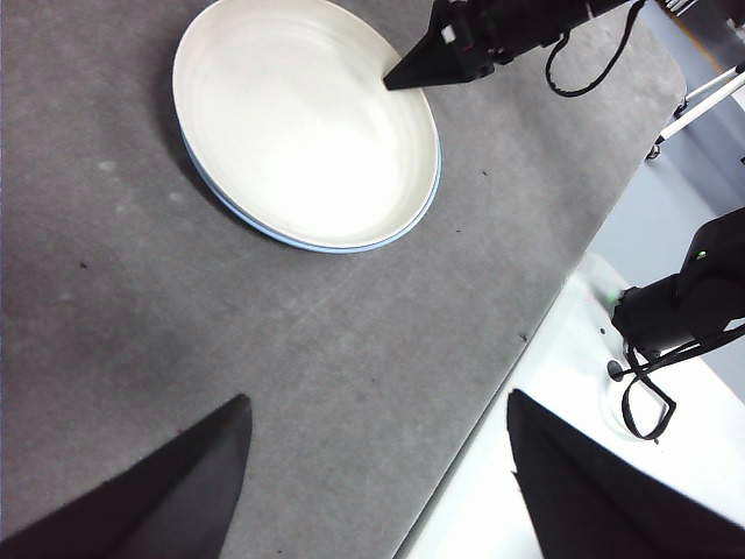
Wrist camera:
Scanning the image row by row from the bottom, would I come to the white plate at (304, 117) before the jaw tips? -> No.
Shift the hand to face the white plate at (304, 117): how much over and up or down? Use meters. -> You'd go 0.062 metres left and 0.045 metres up.
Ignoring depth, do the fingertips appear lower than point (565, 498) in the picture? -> No.
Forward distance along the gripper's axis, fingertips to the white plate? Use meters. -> Approximately 0.334 metres.
